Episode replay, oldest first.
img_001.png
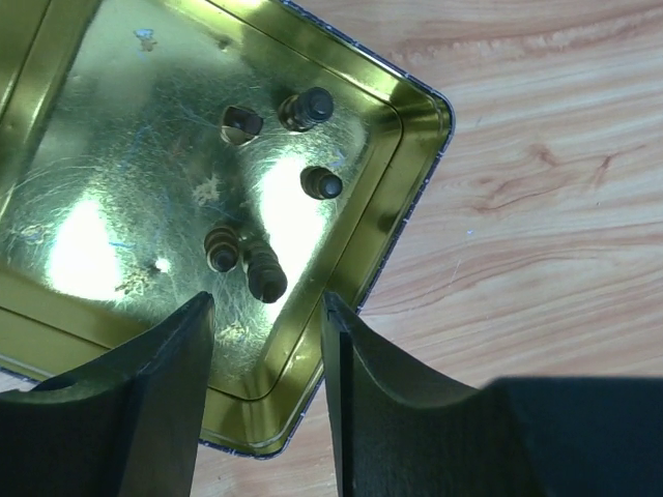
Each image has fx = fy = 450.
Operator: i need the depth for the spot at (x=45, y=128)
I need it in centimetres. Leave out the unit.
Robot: 18.4
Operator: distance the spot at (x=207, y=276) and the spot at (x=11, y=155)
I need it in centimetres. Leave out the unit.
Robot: 10.3
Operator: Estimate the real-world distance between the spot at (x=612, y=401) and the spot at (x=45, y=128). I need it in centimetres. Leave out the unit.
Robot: 21.9
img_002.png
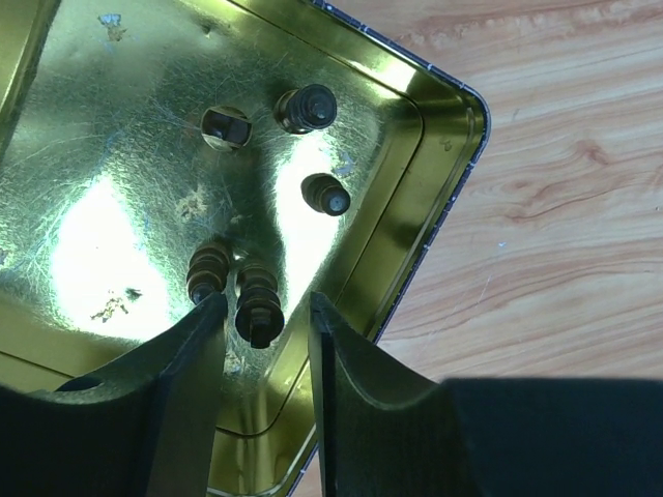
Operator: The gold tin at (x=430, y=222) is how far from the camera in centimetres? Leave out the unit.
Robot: 15.0
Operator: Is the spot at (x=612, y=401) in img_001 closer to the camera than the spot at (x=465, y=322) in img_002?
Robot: Yep.
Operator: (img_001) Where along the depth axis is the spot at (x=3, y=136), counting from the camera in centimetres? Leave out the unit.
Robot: 17.9
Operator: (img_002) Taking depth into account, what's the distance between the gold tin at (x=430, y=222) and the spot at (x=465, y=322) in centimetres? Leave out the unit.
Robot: 9.1
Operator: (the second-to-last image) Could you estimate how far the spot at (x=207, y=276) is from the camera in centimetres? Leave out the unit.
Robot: 21.6
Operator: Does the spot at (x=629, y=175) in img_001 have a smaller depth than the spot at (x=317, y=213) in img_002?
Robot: Nope.
